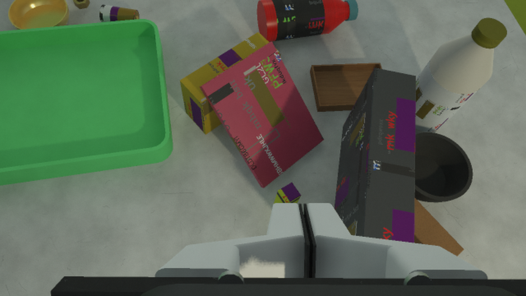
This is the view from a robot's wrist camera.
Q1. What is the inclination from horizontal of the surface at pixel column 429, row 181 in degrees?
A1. 0

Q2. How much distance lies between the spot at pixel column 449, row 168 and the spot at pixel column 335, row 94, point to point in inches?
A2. 7.1

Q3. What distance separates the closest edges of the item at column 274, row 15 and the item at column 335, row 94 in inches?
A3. 2.0

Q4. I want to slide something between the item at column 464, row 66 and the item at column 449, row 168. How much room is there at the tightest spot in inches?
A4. 0.6

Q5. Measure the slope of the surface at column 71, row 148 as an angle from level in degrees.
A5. 0

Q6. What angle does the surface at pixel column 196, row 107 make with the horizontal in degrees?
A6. 90

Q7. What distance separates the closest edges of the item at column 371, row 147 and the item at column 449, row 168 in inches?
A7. 0.8

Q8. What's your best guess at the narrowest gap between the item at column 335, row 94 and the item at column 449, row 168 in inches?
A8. 2.6

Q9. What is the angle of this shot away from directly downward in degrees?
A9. 26

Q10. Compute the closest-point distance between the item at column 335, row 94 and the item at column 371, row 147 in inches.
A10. 1.0

